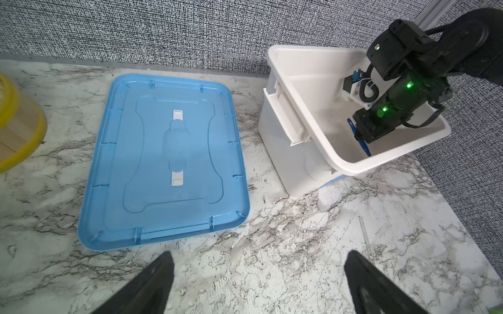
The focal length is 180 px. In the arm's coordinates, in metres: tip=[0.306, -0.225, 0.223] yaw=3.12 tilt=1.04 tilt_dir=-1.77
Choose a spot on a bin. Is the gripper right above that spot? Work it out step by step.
Bin: at (299, 50)
Where the gripper would land: (217, 272)
Gap right in the image ≈ 0.092 m
Gap up in the image ≈ 0.317 m
Image right, in the arm's axes = (cos(yaw), sin(yaw)) = (cos(3.12), sin(3.12)) = (-1.000, 0.022)
Image up, in the arm's axes = (-sin(yaw), cos(yaw)) = (-0.022, -1.000)
Move = gap right × image right + gap up × image up = 0.092 × (-1.000, 0.022) + 0.317 × (-0.022, -1.000) = (-0.099, -0.315) m
Target = tip + move = (0.306, -0.225) + (-0.099, -0.315) = (0.207, -0.540) m
Distance to move = √((-0.099)² + (-0.315)²) = 0.330 m
Lined up (within 0.02 m)? 0.330 ≥ 0.02, so no
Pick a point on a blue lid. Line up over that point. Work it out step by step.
Blue lid: at (163, 152)
Where the gripper would land: (217, 272)
Gap right in the image ≈ -0.121 m
Gap up in the image ≈ 0.181 m
Image right, in the arm's axes = (cos(yaw), sin(yaw)) = (cos(3.12), sin(3.12)) = (-1.000, 0.022)
Image up, in the arm's axes = (-sin(yaw), cos(yaw)) = (-0.022, -1.000)
Move = gap right × image right + gap up × image up = -0.121 × (-1.000, 0.022) + 0.181 × (-0.022, -1.000) = (0.117, -0.184) m
Target = tip + move = (0.306, -0.225) + (0.117, -0.184) = (0.423, -0.409) m
Distance to move = √(0.117² + (-0.184)²) = 0.218 m
Lined up before the move (within 0.02 m)? 0.218 ≥ 0.02, so no
